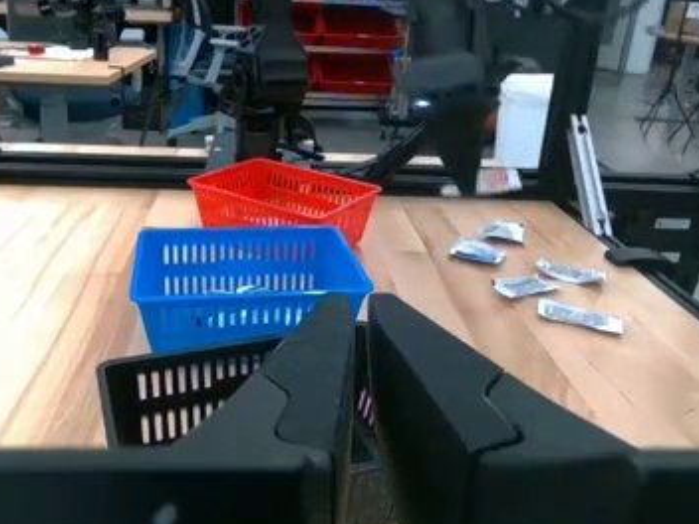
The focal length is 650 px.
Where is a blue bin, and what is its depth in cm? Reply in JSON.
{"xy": [195, 270], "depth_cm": 48.6}
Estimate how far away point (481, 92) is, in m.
0.478
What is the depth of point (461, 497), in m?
0.063
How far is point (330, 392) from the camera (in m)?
0.070
